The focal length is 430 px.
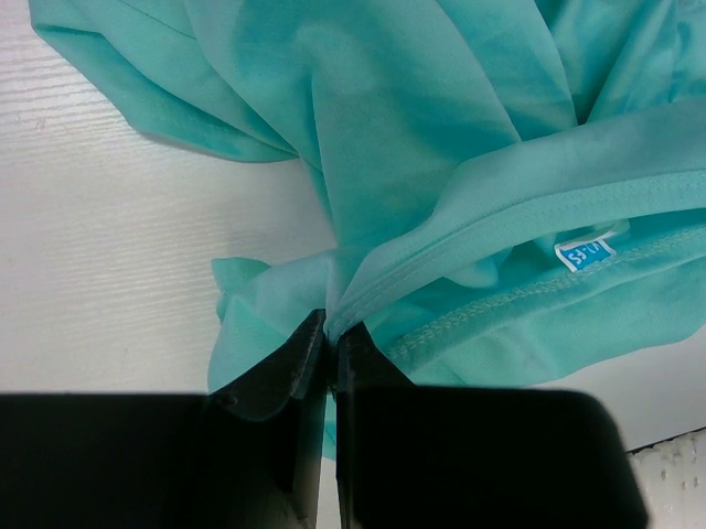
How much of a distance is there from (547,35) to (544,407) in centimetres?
22.6

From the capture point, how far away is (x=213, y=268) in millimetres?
220

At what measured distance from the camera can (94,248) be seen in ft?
0.685

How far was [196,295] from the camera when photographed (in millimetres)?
222

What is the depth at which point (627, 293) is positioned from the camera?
7.74 inches

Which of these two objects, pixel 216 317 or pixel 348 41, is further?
pixel 216 317

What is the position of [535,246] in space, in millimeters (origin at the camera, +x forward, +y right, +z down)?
(185, 80, -11)

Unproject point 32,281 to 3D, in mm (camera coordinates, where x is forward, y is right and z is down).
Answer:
(205, -152, 5)

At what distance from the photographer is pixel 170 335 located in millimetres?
221

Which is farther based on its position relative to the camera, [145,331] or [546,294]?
[145,331]

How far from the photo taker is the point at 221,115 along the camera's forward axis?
0.659 ft

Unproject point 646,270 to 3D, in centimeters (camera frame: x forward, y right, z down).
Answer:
(18.1, 12.7, 0.0)

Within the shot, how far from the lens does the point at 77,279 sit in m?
0.209

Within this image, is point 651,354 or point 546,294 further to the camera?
point 651,354

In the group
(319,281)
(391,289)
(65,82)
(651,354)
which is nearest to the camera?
(391,289)

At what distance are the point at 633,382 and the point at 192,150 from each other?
0.311 metres

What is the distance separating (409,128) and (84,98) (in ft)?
0.502

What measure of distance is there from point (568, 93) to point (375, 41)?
109 mm

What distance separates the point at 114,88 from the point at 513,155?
0.584 feet

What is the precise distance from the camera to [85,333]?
0.212 meters

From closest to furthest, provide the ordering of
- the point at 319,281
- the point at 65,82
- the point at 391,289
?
the point at 391,289 → the point at 319,281 → the point at 65,82

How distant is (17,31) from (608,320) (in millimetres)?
302

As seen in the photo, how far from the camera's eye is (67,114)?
20.0 cm
